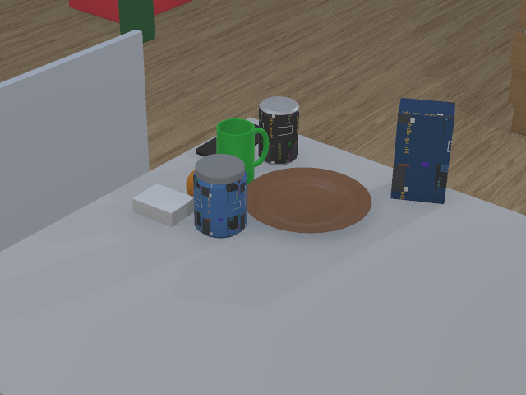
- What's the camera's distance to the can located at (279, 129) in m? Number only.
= 1.83
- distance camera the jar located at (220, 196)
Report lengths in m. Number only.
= 1.61
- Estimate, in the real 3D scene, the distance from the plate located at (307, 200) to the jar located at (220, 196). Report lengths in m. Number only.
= 0.21
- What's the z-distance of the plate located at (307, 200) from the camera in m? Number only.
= 1.76
